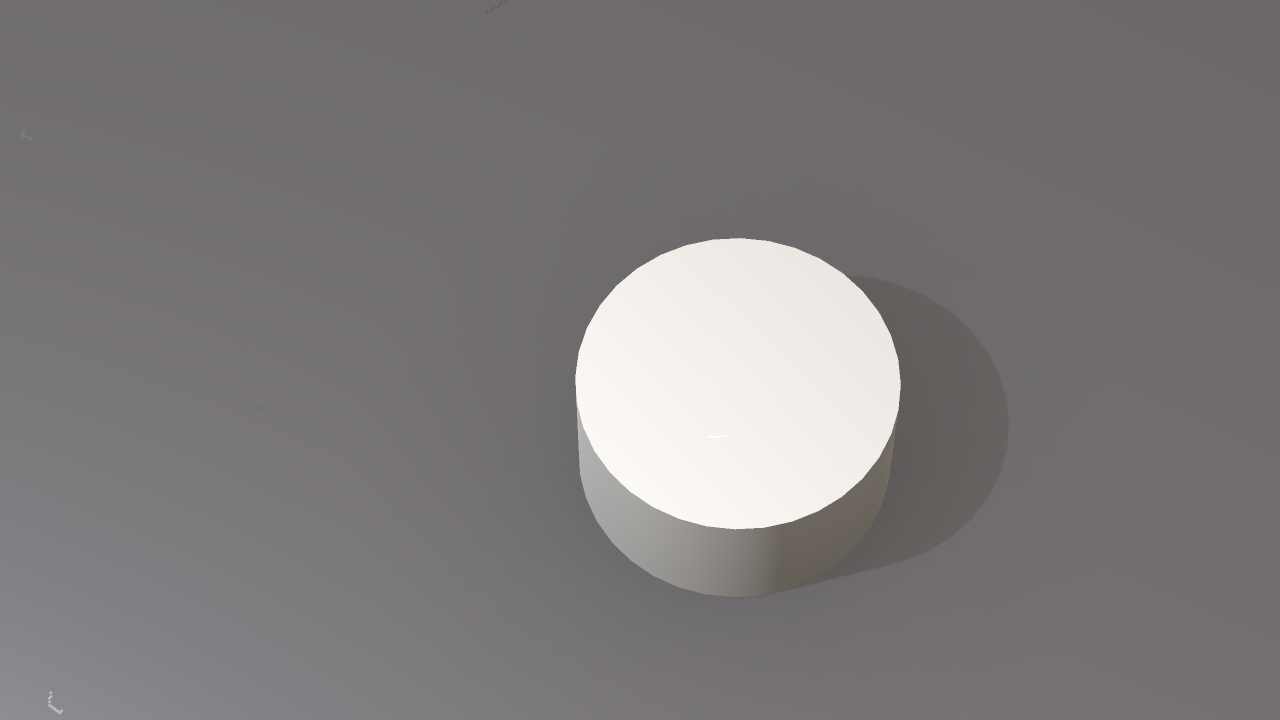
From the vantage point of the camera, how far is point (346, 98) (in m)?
0.627

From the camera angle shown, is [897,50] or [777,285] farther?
[897,50]

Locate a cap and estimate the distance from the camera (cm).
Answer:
(736, 416), 56.8 cm

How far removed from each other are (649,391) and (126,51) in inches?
5.00

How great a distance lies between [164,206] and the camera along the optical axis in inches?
24.30

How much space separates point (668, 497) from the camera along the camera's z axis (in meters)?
0.561

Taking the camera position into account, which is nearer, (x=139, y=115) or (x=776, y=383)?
(x=776, y=383)

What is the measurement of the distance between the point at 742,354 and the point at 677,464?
0.022m

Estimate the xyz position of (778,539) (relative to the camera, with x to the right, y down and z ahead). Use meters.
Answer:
(0.022, 0.029, 0.564)

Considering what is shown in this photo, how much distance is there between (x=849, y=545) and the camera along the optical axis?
0.584 metres

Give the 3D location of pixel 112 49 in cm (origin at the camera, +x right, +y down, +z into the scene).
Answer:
(-9.4, -5.5, 63.2)

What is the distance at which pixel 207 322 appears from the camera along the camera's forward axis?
60.7 centimetres

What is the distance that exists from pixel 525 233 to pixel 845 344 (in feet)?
0.230

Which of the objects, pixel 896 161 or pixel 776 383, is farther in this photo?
pixel 896 161

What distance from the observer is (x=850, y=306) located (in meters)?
0.576

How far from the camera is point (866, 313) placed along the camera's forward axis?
1.889ft

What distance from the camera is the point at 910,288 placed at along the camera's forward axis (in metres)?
0.609

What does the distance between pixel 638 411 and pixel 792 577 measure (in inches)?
1.54
